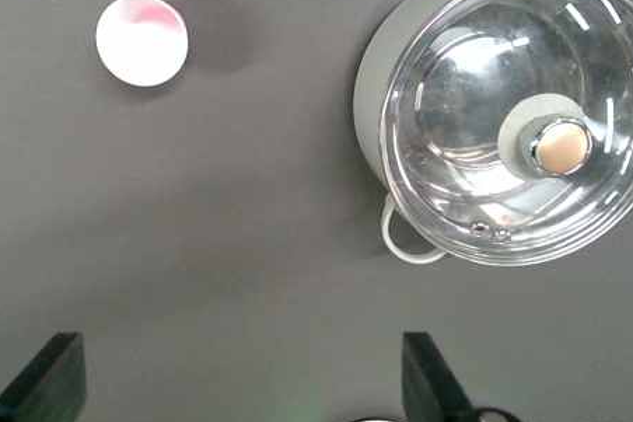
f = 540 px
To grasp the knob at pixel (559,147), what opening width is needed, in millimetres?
41 mm
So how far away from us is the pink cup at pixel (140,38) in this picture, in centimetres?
52.8 cm
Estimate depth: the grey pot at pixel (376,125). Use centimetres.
46.6 cm
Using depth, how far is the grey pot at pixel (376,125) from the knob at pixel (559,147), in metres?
0.142 m
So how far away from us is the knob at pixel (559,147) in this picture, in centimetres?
39.0 cm
